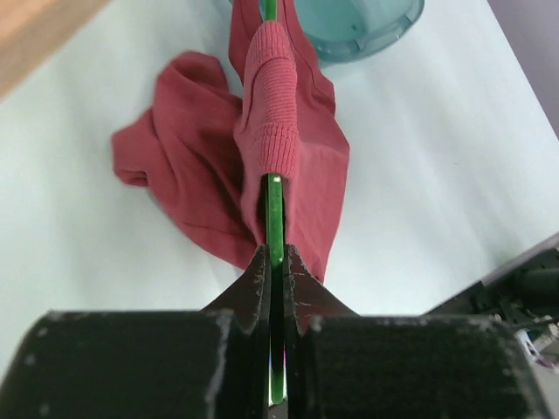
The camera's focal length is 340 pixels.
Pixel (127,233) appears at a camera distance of 0.330 metres.
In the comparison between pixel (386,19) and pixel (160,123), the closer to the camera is pixel (160,123).
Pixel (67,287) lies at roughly 0.302 metres from the camera.
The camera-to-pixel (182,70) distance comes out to 0.367 metres.
